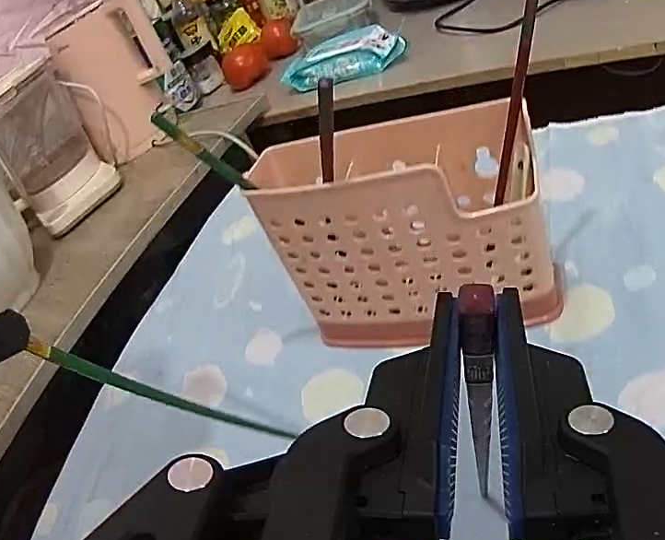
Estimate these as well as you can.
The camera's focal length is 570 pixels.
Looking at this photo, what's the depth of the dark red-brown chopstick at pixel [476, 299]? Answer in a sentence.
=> In camera coordinates, the dark red-brown chopstick at pixel [476, 299] has a depth of 11.4cm.
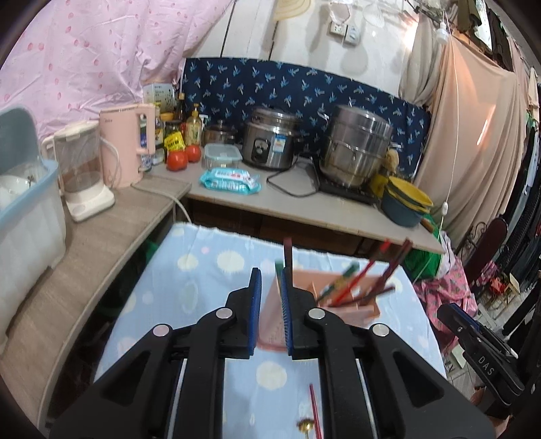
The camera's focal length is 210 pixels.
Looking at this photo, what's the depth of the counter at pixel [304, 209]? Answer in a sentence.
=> In camera coordinates, the counter at pixel [304, 209] has a depth of 67.7cm.
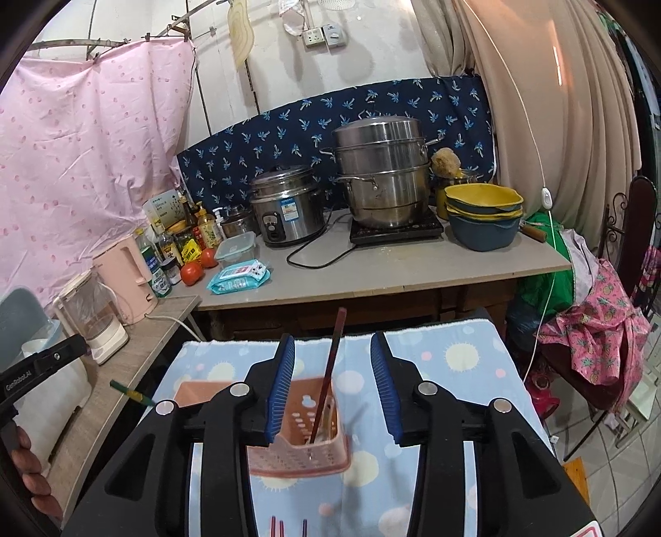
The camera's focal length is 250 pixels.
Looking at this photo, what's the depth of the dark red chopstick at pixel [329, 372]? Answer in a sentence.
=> In camera coordinates, the dark red chopstick at pixel [329, 372] has a depth of 23.8cm.
